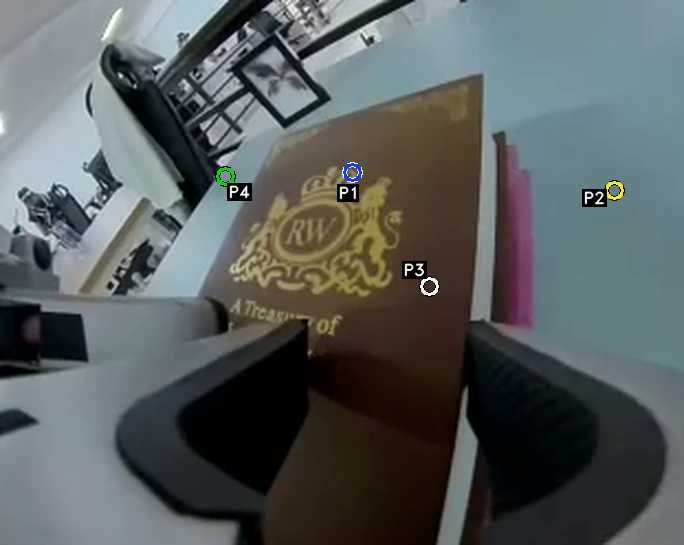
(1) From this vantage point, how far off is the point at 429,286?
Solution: 11.6cm
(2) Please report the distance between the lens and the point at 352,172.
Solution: 14.5cm
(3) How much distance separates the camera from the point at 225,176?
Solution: 63.8cm
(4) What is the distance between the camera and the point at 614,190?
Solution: 16.4cm
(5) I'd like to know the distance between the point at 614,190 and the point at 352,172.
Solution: 16.8cm
